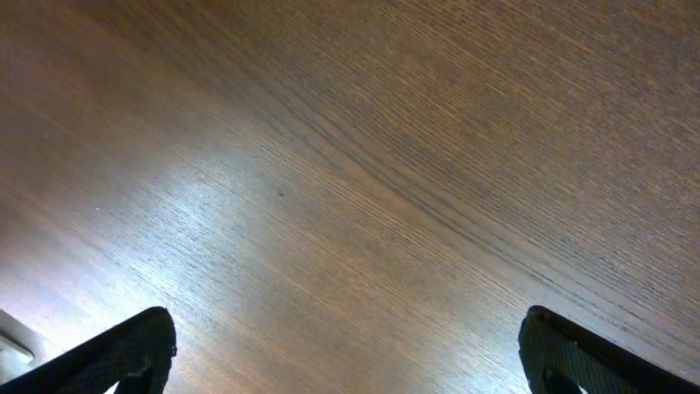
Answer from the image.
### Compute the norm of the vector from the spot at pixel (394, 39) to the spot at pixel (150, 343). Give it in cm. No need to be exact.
18

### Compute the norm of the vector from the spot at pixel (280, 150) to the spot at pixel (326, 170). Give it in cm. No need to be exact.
3

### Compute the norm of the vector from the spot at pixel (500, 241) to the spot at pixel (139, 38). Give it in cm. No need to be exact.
28

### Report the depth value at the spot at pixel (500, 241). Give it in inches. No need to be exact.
9

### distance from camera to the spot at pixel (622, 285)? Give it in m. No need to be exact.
0.21

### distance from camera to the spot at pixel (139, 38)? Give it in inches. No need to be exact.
10

